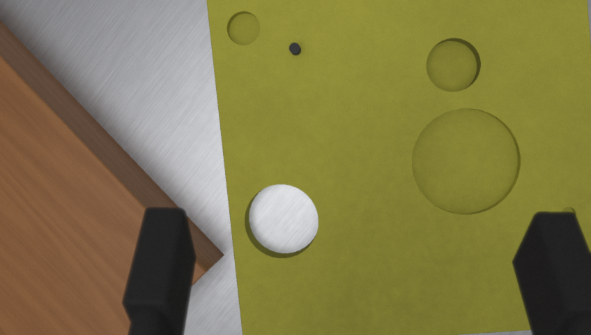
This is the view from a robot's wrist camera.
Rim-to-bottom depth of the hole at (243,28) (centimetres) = 0.5
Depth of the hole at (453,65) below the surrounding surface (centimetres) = 0.9
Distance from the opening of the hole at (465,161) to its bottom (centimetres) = 0.5
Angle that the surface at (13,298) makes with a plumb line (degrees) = 90
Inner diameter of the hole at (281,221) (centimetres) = 3.6
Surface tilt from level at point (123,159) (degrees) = 90
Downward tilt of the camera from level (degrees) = 83
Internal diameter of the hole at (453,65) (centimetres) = 2.5
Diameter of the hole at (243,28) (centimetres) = 1.6
